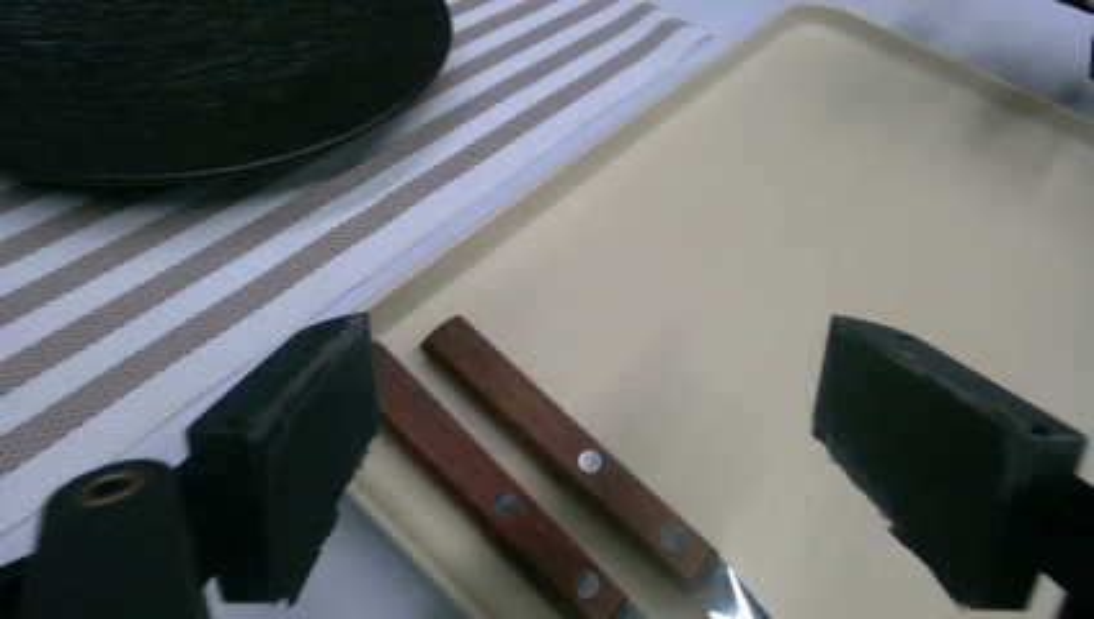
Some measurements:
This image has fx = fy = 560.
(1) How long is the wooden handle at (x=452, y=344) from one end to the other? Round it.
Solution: ~0.10 m
